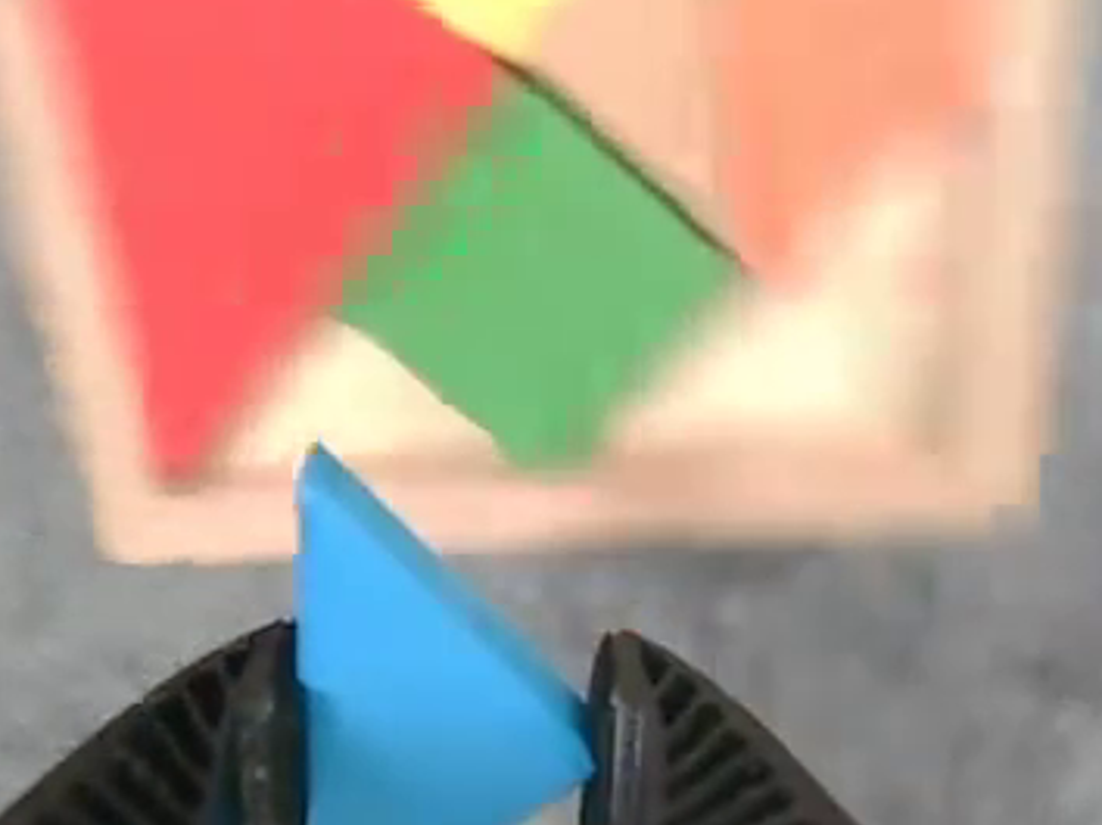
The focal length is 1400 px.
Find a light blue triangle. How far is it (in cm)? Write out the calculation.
Location: (393, 782)
Edge pixels: (307, 708), (581, 706)
Size in the image = √((581 - 307)² + (708 - 706)²) = 274 px
Actual size ≈ 2.4 cm
Depth = focal length · actual size / size in the image = 1400 · 2.4 / 274 = 12.3 cm
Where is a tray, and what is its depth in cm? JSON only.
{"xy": [533, 521], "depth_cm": 18.3}
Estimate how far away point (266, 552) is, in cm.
18.6
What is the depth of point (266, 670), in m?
0.117
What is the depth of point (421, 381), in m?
0.173
